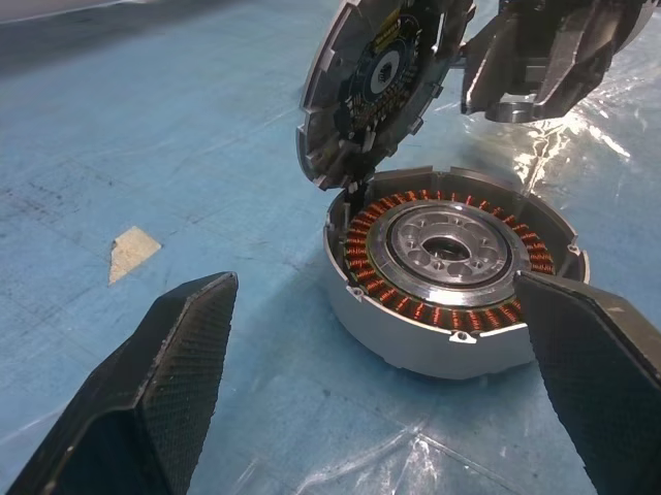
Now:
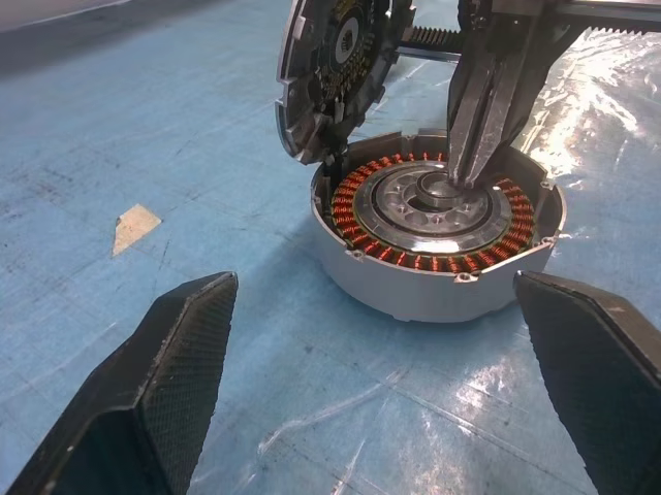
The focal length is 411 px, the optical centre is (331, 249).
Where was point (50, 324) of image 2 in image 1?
[41, 361]
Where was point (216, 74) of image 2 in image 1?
[211, 88]
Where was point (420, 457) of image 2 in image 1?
out of view
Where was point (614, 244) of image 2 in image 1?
[622, 283]
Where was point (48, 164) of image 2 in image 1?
[33, 178]
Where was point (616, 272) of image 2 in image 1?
hidden
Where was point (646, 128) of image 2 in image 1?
[640, 163]
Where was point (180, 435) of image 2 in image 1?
on the gripper
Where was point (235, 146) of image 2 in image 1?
[236, 167]
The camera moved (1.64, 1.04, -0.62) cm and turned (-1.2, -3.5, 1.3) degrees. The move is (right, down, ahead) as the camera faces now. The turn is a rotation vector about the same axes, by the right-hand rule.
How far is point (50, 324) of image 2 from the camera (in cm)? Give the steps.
Match in image 1: (41, 361)
Lens distortion: small
Corrected for the turn = (41, 361) rotated by (1.2, 3.5, -1.3) degrees = (81, 354)
Shift in x = 81 − 50 = 31 px
Pixels from centre = 81 − 331 = -250 px
Depth = (focal length × move right − pixels from centre × move ahead) ÷ shift = (411 × 1.64 − (-250) × (-0.62)) ÷ 31 = (674.04 − 155) ÷ 31 = 519.04 ÷ 31 = 16.7 cm
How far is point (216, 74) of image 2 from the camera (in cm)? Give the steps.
Match in image 1: (211, 88)
Lens distortion: small
Corrected for the turn = (211, 88) rotated by (1.2, 3.5, -1.3) degrees = (233, 83)
Shift in x = 233 − 216 = 17 px
Pixels from centre = 233 − 331 = -98 px
Depth = (focal length × move right − pixels from centre × move ahead) ÷ shift = (411 × 1.64 − (-98) × (-0.62)) ÷ 17 = (674.04 − 60.76) ÷ 17 = 613.28 ÷ 17 = 36.1 cm
